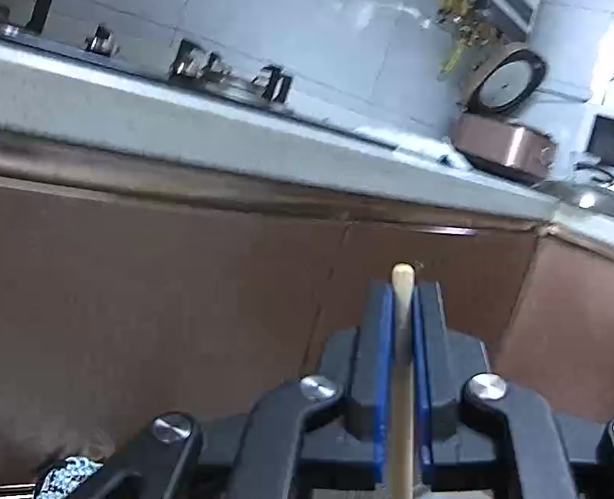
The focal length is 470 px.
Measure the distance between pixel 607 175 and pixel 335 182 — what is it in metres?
0.81

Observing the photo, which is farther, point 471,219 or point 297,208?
point 471,219

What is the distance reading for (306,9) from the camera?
3.176 ft

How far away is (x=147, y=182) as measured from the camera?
334 mm

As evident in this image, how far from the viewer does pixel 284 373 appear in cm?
52.5

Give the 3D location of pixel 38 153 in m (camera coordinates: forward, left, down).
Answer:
(0.272, 0.180, -0.053)

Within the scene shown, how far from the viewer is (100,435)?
0.39m

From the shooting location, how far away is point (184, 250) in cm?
38.0

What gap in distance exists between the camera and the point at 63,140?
279mm

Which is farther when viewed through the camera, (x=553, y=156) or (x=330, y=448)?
(x=553, y=156)

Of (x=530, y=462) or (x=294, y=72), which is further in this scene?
(x=294, y=72)

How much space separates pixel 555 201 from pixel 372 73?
0.59 meters

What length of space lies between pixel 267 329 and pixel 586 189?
0.79 meters

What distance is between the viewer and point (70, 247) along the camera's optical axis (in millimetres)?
315

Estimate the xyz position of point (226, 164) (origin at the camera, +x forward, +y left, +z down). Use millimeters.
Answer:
(363, 64, -64)

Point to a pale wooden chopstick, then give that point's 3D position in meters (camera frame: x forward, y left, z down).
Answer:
(401, 461), at (0.113, -0.022, 0.056)

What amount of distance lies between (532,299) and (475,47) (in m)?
0.86

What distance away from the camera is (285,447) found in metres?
0.07
